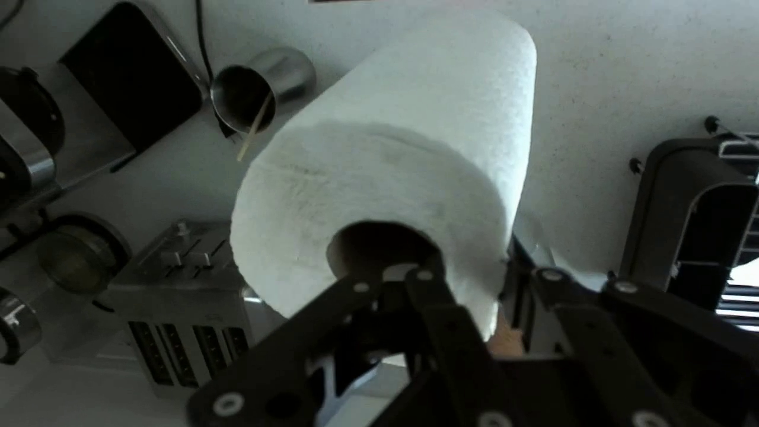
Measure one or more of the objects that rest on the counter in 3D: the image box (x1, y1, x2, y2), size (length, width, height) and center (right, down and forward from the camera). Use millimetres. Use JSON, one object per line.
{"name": "stainless steel cup", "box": [211, 47, 316, 133], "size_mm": [85, 79, 149], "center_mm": [-144, -171, 583]}

